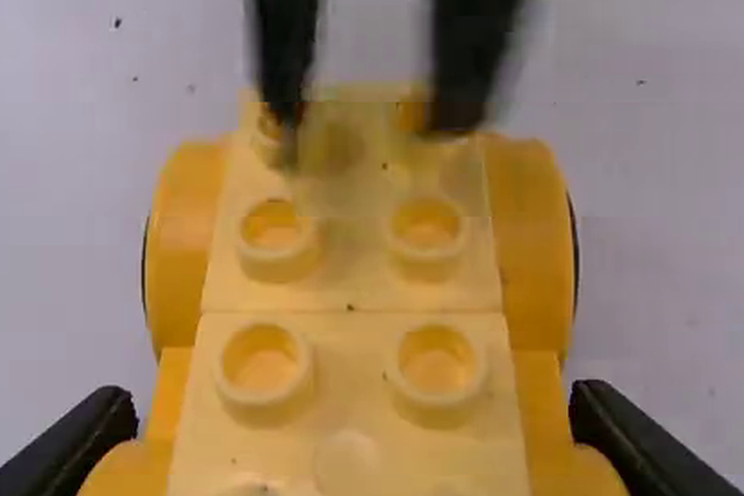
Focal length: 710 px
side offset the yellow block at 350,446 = left by 1mm
